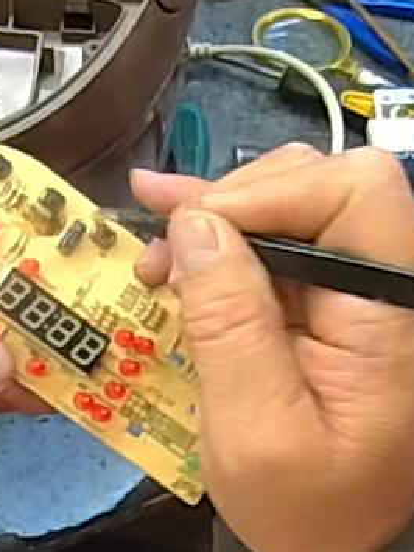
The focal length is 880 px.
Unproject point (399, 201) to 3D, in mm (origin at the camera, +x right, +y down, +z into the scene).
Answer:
(47, -19, 223)

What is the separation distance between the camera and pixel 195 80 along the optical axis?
2.021 ft

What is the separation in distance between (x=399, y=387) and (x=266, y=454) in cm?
3.7

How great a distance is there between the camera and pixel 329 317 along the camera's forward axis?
0.232 metres

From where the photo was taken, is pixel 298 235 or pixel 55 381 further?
pixel 55 381

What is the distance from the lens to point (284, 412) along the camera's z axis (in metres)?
0.228

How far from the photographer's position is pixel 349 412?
0.750ft

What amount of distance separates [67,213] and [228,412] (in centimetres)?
9.7

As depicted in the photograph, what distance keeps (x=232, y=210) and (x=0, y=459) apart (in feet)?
0.871

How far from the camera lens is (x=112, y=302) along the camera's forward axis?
0.293 metres

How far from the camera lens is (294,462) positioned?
0.228 m

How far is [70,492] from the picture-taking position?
44.2 centimetres

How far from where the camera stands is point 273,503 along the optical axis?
9.19 inches

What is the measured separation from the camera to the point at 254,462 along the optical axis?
229 mm

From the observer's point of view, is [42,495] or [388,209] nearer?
[388,209]

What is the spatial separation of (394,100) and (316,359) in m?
0.366

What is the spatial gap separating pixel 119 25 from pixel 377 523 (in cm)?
18.3

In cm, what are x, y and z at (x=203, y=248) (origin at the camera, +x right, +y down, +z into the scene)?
(-0.1, -0.8, 23.3)

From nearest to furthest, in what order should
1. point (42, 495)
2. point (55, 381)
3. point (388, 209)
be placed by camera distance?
1. point (388, 209)
2. point (55, 381)
3. point (42, 495)

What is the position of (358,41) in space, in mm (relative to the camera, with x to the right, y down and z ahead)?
(107, -169, 636)

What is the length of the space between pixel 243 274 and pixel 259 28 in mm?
445

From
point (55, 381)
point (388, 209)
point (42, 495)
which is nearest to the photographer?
point (388, 209)
